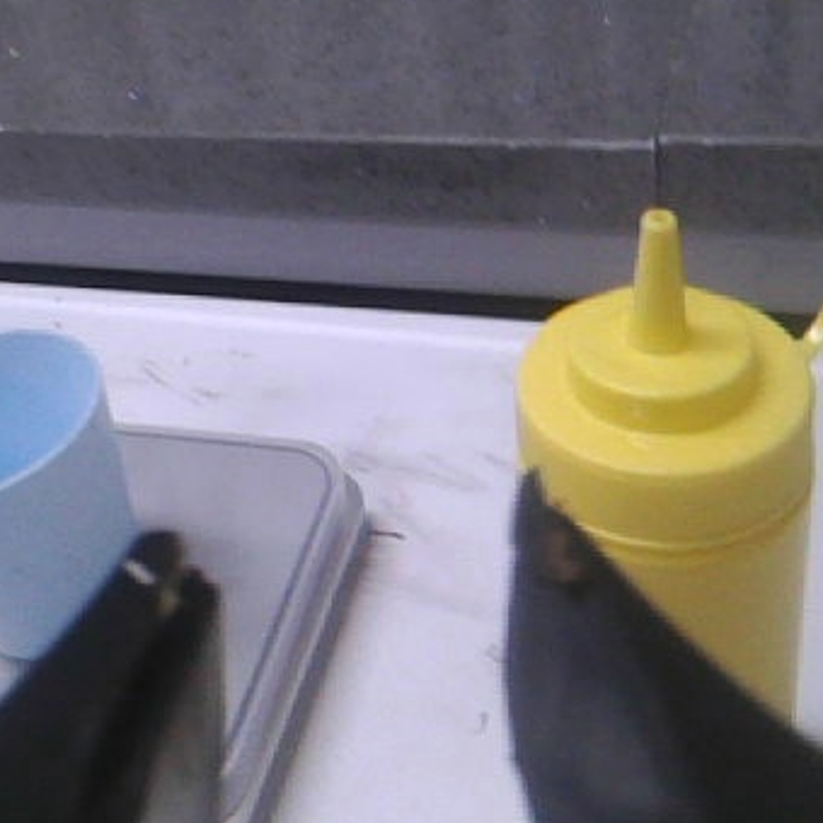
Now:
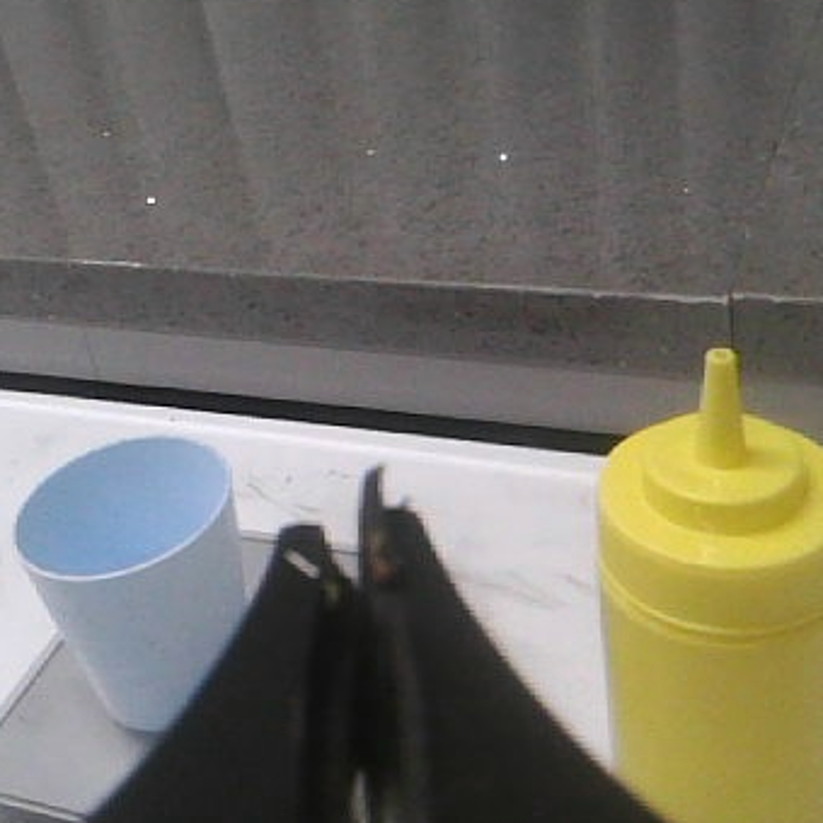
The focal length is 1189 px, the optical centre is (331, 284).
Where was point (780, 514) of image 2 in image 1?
[729, 406]
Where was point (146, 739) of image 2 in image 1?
[27, 668]
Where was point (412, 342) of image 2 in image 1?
[313, 204]
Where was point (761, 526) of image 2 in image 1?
[710, 430]
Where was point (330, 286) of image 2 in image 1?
[218, 146]
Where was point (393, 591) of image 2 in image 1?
on the gripper
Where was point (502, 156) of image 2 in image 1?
out of view
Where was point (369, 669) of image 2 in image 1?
on the gripper
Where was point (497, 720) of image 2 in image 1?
on the gripper
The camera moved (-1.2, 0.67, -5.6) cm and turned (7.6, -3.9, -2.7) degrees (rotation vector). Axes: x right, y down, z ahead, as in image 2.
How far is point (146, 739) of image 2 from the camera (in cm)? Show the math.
Match in image 1: (27, 668)
Lens distortion: small
Without the rotation = (27, 668) rotated by (-7.6, 3.9, 2.7) degrees = (76, 829)
Disparity in y = 829 - 739 = 90 px
Pixels from centre = 829 - 284 = 545 px
Depth = (focal length × move down - pixels from centre × move ahead) / disparity = (1189 × 0.67 - 545 × (-5.6)) / 90 = (796.63 - (-3052)) / 90 = 3848.63 / 90 = 42.8 cm
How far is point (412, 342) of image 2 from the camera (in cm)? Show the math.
Match in image 1: (313, 204)
Lens distortion: small
Without the rotation = (313, 204) rotated by (-7.6, 3.9, 2.7) degrees = (394, 363)
Disparity in y = 363 - 342 = 21 px
Pixels from centre = 363 - 284 = 79 px
Depth = (focal length × move down - pixels from centre × move ahead) / disparity = (1189 × 0.67 - 79 × (-5.6)) / 21 = (796.63 - (-442.4)) / 21 = 1239.03 / 21 = 59.0 cm
